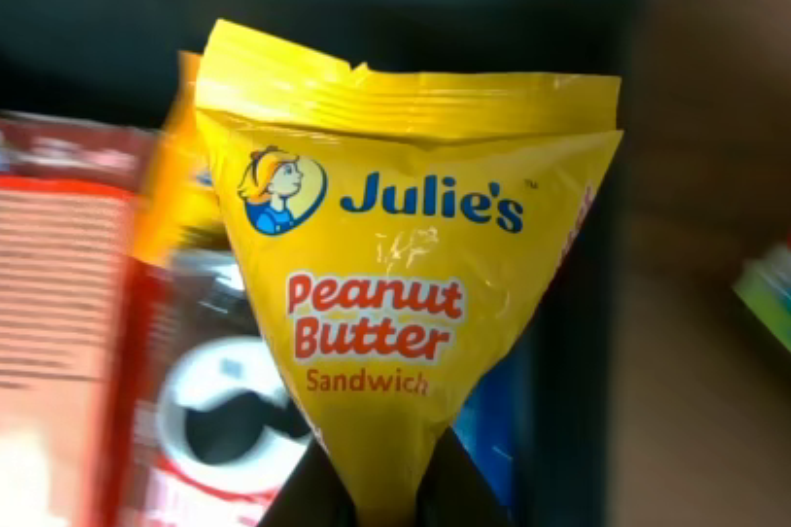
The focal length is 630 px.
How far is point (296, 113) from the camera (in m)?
0.090
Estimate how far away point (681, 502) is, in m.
0.207
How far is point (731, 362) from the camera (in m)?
0.215
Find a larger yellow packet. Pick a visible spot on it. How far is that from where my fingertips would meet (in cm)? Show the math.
Where the fingertips would meet: at (375, 462), depth ≈ 9.5 cm
Larger yellow packet: at (407, 183), depth ≈ 8.1 cm
Forward = object depth - fingertip depth = 8.1 - 9.5 = -1.4 cm
Right of the fingertips ≈ 0.4 cm
Down from the fingertips ≈ -4.1 cm
Distance = sqrt(forward^2 + right^2 + down^2) = sqrt((-1.4)^2 + 0.4^2 + (-4.1)^2) = 4.4 cm
